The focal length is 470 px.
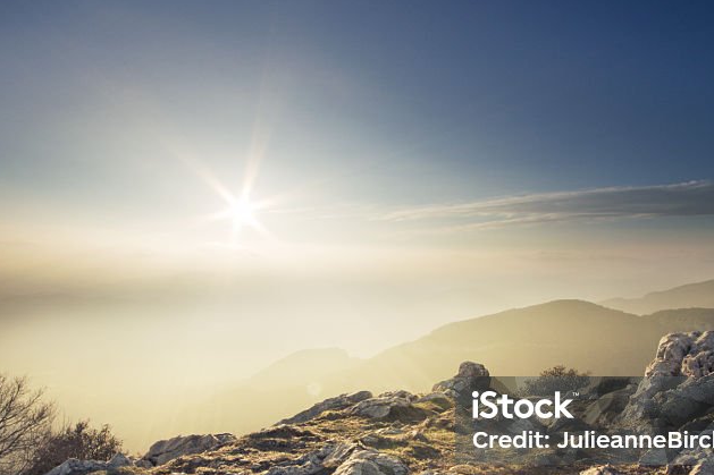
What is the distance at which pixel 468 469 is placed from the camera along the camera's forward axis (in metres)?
20.3

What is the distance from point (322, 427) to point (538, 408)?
14.0 meters

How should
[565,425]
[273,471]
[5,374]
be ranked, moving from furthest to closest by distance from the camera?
[5,374] → [565,425] → [273,471]

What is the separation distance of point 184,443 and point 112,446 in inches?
487

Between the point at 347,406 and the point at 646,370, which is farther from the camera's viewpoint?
the point at 347,406

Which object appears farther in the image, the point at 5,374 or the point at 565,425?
the point at 5,374

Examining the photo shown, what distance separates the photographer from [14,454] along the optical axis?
32050 millimetres

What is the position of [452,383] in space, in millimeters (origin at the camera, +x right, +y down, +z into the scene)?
(7961, 12688, 38374)

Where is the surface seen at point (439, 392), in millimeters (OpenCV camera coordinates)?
(6831, 13283, 37786)

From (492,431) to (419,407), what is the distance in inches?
306

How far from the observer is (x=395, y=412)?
32.6m

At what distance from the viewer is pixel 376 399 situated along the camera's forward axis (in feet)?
118

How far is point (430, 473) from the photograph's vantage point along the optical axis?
19.5 meters

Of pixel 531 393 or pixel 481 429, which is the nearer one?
pixel 481 429

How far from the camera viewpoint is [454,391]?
121ft

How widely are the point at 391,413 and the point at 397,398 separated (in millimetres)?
3262

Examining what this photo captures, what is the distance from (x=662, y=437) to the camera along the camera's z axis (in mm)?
21571

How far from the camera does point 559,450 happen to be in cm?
2225

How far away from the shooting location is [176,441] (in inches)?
1148

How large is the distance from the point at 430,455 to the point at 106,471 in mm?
16563

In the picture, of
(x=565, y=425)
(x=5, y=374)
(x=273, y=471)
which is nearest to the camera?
(x=273, y=471)

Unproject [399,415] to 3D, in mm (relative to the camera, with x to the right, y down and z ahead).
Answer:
(2948, 12982, 32078)

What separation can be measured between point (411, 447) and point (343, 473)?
6.64 metres
